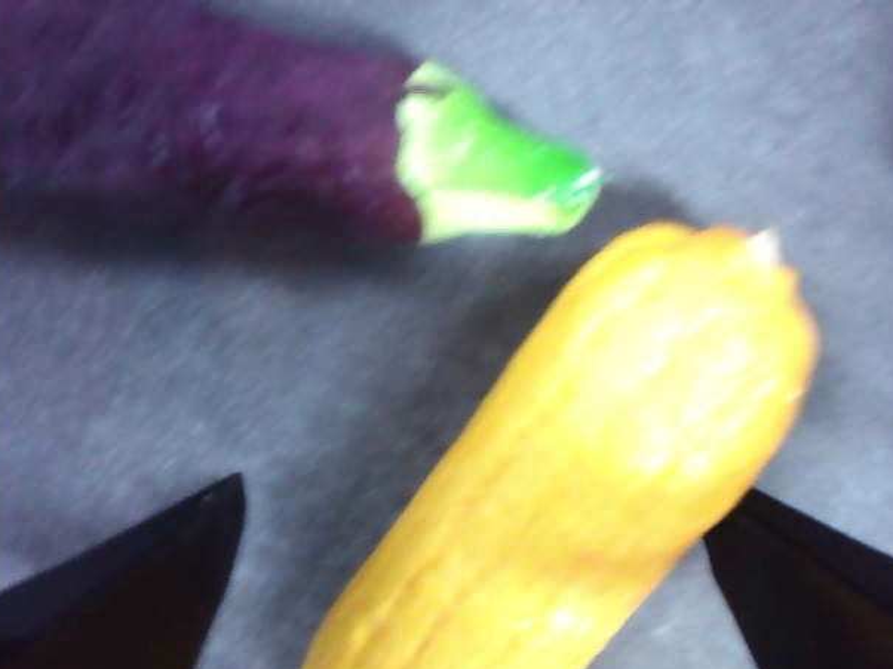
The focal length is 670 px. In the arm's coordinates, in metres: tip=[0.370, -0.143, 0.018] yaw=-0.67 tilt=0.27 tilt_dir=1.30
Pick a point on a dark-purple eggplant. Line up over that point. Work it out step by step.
Dark-purple eggplant: pixel (180, 134)
Where the gripper would land: (472, 493)
Gap right in the image: about -0.042 m
Gap up in the image: about 0.065 m
Image right, in the arm's axes = (cos(yaw), sin(yaw)) = (cos(-0.67), sin(-0.67)) = (0.784, -0.621)
Image up, in the arm's axes = (-sin(yaw), cos(yaw)) = (0.621, 0.784)
Move = gap right * image right + gap up * image up = -0.042 * (0.784, -0.621) + 0.065 * (0.621, 0.784) = (0.007, 0.077) m
New position = tip + move = (0.370, -0.143) + (0.007, 0.077) = (0.377, -0.066) m
Distance to move = sqrt(0.007^2 + 0.077^2) = 0.077 m
Lined up before the move (within 0.02 m)? 0.077 >= 0.02, so no
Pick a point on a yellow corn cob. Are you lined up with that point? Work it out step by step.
Yellow corn cob: pixel (579, 505)
Where the gripper would land: (472, 493)
Gap right in the image: about 0.020 m
Gap up in the image: about 0.008 m
Image right, in the arm's axes = (cos(yaw), sin(yaw)) = (cos(-0.67), sin(-0.67)) = (0.784, -0.621)
Image up, in the arm's axes = (-sin(yaw), cos(yaw)) = (0.621, 0.784)
Move = gap right * image right + gap up * image up = 0.020 * (0.784, -0.621) + 0.008 * (0.621, 0.784) = (0.021, -0.006) m
New position = tip + move = (0.370, -0.143) + (0.021, -0.006) = (0.391, -0.149) m
Distance to move = sqrt(0.021^2 + (-0.006)^2) = 0.022 m
Lined up (within 0.02 m)? 0.022 >= 0.02, so no
